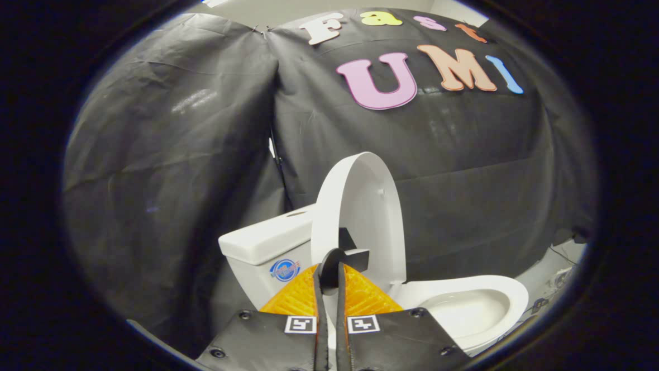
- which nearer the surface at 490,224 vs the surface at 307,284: the surface at 307,284
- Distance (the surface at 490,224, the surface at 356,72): 96.5 centimeters
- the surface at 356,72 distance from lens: 64.8 centimeters
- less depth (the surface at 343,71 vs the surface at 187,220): the surface at 187,220
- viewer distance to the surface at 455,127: 56.2 centimeters
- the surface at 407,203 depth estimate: 65.6 centimeters
